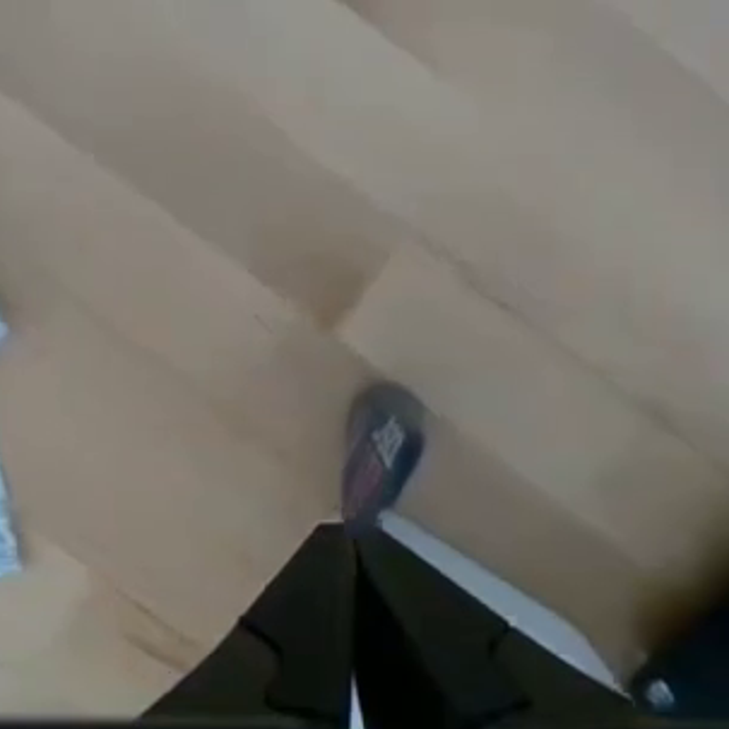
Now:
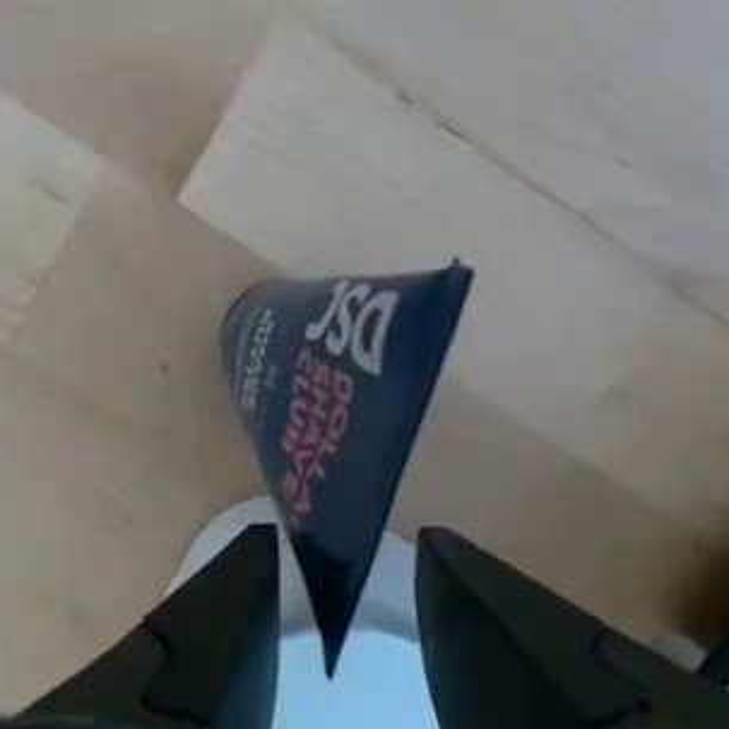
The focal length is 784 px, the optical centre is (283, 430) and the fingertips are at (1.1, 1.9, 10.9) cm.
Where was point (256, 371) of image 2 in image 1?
[351, 447]
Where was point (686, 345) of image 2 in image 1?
[663, 457]
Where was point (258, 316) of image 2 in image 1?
[363, 411]
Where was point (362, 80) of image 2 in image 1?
[454, 278]
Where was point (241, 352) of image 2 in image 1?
[353, 428]
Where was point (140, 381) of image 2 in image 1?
[297, 434]
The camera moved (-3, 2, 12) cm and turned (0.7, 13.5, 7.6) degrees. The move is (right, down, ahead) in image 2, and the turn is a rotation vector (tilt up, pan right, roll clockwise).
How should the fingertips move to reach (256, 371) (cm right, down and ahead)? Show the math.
Match in image 1: (351, 447)
Lens distortion: small
Corrected for the turn = (351, 447) rotated by (-0.7, -13.5, -7.6) degrees = (168, 460)
Shift in y = 460 − 371 = 89 px
Pixels from centre = 460 − 430 = 30 px
Depth = (focal length × move down − pixels from centre × move ahead) / shift = (784 × 2 − 30 × 12) / 89 = (1568 − 360) / 89 = 1208 / 89 = 13.6 cm
Right of the camera = (x − centre x) × depth / focal length = (256 − 283) × 13.6 / 784 = -0.5 cm
Down from the camera = (y − centre y) × depth / focal length = (371 − 430) × 13.6 / 784 = -1.0 cm
Offset = (right, down, depth) − fingertips = (-0.5, -1.0, 13.6) − (1.1, 1.9, 10.9) = (-1.6, -2.9, 2.7) cm
Is that point where the fingertips would close? no
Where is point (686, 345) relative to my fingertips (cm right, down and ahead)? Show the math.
Match in image 1: (663, 457)
Lens distortion: small
Corrected for the turn = (663, 457) rotated by (-0.7, -13.5, -7.6) degrees = (456, 429)
Shift in x = 456 − 686 = -230 px
Pixels from centre = 456 − 283 = 173 px
Depth = (focal length × move right − pixels from centre × move ahead) / shift = (784 × (-3) − 173 × 12) / (-230) = (-2352 − 2076) / (-230) = -4428 / (-230) = 19.3 cm
Right of the camera = (x − centre x) × depth / focal length = (686 − 283) × 19.3 / 784 = 9.9 cm
Down from the camera = (y − centre y) × depth / focal length = (345 − 430) × 19.3 / 784 = -2.1 cm
Offset = (right, down, depth) − fingertips = (9.9, -2.1, 19.3) − (1.1, 1.9, 10.9) = (8.8, -4.0, 8.4) cm
Is that point where the fingertips would close? no
